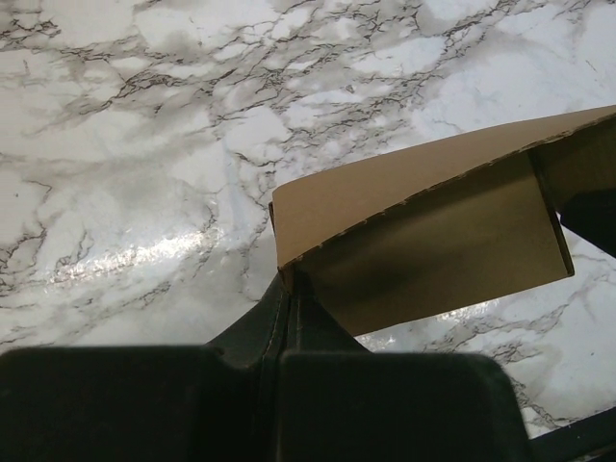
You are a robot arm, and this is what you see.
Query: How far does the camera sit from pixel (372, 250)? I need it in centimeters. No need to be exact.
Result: Somewhere near 15 cm.
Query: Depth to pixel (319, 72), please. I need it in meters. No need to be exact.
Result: Depth: 0.27 m.
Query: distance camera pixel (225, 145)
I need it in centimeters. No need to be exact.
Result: 25 cm, roughly.
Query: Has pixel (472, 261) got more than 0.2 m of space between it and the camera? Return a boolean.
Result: false
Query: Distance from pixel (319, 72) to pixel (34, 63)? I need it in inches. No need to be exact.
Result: Around 7 in.
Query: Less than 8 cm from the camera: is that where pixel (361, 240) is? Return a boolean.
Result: false
